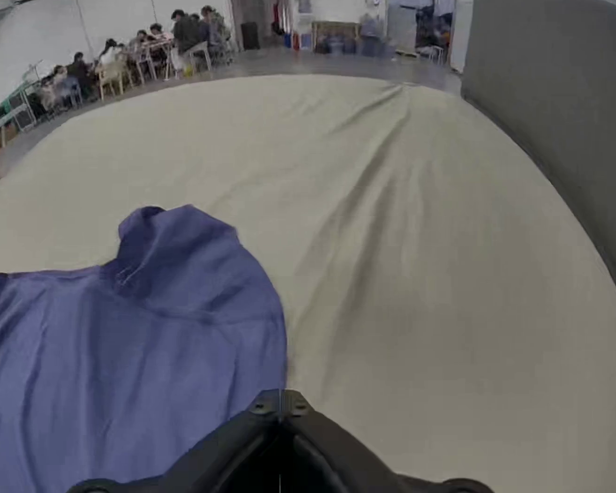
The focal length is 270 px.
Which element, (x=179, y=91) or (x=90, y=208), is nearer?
(x=90, y=208)

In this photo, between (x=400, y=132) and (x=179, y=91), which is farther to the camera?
(x=179, y=91)

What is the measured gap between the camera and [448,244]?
0.300 m

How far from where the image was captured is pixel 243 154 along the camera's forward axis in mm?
438

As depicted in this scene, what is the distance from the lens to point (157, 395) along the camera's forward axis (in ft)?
0.443

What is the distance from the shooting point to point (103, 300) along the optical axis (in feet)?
0.528

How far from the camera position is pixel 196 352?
0.528 ft

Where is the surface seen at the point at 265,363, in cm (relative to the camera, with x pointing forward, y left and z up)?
(15.0, 2.5, -7.1)

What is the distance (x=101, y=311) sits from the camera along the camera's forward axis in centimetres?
15.5

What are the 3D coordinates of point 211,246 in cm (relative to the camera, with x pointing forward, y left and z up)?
(24.6, 9.3, 0.1)

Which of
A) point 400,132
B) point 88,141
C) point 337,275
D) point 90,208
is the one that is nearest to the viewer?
point 337,275

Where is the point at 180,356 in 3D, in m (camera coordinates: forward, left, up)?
(0.164, 0.091, -0.078)

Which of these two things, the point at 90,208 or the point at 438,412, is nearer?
the point at 438,412

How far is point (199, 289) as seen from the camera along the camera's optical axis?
230mm

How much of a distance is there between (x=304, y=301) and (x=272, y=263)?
2.23 inches

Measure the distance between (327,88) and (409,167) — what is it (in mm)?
504

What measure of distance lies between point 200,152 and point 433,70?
20.080 ft

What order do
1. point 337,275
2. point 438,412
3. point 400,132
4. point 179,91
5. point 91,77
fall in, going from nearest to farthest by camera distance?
point 438,412, point 337,275, point 400,132, point 179,91, point 91,77

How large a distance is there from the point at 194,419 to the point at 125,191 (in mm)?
411

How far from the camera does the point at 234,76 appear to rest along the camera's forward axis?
3360mm

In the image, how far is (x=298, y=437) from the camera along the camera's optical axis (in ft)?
0.292

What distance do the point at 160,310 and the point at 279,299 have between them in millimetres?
108

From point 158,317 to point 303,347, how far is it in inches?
4.87
